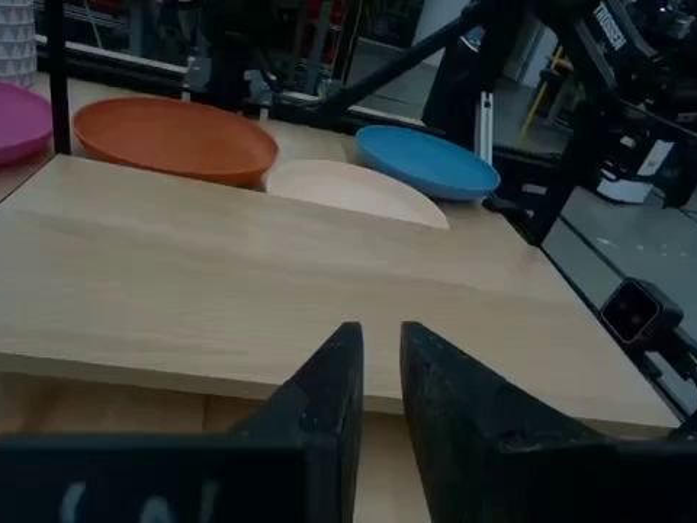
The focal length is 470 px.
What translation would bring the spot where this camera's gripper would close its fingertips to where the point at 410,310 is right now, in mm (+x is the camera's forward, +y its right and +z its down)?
(184, 29, 10)

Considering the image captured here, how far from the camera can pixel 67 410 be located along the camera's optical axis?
0.717ft

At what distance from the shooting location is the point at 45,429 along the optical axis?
8.20 inches

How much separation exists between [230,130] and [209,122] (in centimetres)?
2.7

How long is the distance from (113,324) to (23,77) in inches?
19.14

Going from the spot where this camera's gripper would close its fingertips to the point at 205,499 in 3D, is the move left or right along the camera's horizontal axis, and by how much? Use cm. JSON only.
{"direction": "left", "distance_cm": 2.0}

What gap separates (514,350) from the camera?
286 millimetres

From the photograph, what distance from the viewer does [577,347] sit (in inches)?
12.31

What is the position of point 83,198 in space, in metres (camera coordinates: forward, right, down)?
(0.304, -0.173, -0.041)

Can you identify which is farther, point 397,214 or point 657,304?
point 397,214

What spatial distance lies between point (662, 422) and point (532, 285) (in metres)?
0.132

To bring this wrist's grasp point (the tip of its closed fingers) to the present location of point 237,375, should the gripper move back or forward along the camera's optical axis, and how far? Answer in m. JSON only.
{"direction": "forward", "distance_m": 0.107}

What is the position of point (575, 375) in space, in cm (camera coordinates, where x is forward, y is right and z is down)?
(28.4, 13.8, 6.9)

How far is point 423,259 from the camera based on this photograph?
0.355 meters

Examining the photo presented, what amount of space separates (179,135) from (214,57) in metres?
0.190

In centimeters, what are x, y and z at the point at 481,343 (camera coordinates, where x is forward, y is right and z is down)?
(28.3, 8.0, 4.9)

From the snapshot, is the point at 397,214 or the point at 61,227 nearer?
the point at 61,227

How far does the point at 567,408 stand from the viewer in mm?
256

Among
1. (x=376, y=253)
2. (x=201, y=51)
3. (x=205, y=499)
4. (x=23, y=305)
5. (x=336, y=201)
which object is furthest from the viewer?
(x=201, y=51)

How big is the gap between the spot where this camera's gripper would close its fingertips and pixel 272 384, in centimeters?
12.3

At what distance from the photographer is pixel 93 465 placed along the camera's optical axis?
0.034 m

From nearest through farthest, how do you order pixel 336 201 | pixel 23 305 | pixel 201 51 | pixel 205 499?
pixel 205 499 < pixel 23 305 < pixel 336 201 < pixel 201 51

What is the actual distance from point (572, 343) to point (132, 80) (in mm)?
627

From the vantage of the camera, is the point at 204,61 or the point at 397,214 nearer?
the point at 397,214

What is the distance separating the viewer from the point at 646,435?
0.889 feet

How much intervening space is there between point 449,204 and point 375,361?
0.374 meters

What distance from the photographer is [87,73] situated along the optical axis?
24.53 inches
